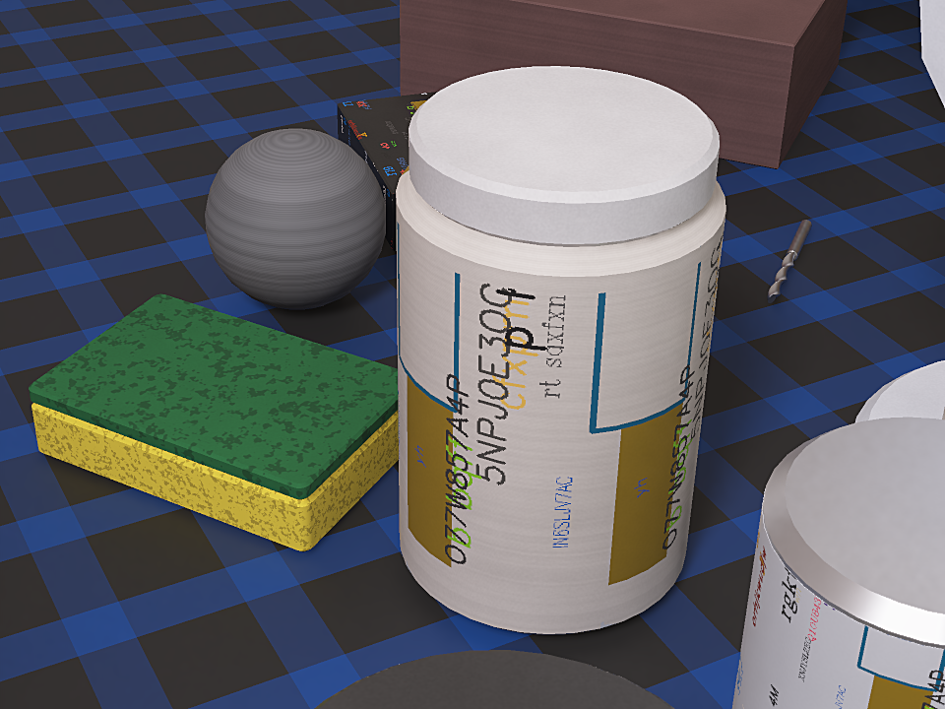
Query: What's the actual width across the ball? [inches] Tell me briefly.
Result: Something like 2.6 inches.
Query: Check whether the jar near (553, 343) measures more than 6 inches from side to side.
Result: No
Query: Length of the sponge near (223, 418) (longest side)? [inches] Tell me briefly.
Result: Maybe 4.4 inches.
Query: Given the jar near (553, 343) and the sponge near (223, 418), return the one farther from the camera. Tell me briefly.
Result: The sponge, by depth.
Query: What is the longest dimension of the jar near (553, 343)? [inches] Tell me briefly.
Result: About 6.2 inches, I think.
